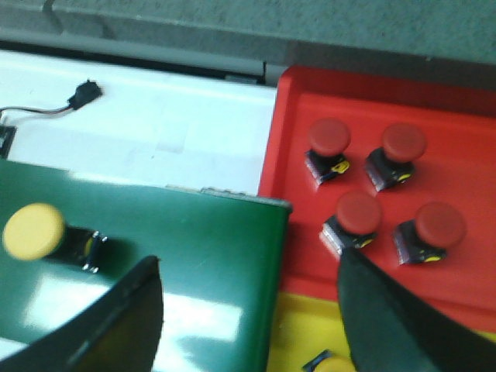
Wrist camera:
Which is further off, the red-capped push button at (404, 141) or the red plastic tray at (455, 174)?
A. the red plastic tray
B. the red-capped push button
A
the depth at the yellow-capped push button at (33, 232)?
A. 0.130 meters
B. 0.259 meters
B
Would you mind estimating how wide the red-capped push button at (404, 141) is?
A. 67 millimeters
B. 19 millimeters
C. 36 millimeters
C
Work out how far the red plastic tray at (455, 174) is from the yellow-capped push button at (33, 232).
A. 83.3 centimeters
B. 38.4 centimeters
B
